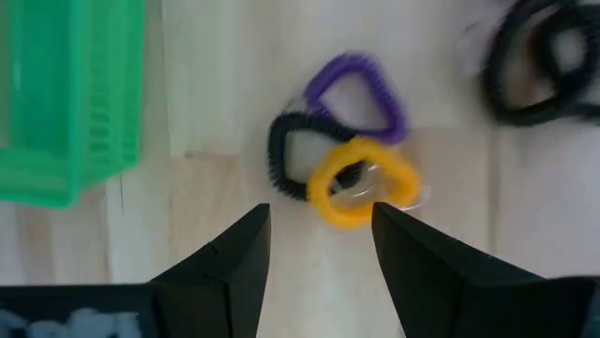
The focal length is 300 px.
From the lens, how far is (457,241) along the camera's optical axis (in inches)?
2.92

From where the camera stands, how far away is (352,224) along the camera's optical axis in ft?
0.522

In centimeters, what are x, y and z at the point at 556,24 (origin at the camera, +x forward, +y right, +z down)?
(13.3, 11.4, -6.2)

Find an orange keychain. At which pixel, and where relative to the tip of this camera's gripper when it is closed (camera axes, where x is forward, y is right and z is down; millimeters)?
[361,183], offset (53, 23, -10)

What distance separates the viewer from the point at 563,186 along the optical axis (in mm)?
145

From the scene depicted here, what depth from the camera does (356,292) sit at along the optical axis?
0.167 metres

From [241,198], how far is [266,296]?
5.9 cm

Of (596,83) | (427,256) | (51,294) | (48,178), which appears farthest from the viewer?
(48,178)

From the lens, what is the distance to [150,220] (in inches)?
7.37

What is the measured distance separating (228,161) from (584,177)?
179 mm

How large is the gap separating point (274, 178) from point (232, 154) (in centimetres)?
3.0

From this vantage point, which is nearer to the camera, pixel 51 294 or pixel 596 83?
pixel 51 294

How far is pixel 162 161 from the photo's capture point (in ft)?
0.599

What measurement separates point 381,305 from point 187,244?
0.385 feet

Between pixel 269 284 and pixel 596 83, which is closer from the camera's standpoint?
pixel 596 83

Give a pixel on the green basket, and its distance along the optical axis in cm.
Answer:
(71, 94), 12.6 cm

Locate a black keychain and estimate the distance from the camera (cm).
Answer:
[280,154], 16.3 cm

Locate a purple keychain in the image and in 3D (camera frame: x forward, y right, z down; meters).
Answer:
(356, 94), at (0.160, 0.031, -0.038)

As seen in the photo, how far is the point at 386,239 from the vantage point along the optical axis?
92 millimetres

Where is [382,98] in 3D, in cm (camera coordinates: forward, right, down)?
(15.6, 4.3, -3.5)

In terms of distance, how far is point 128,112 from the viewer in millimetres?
168
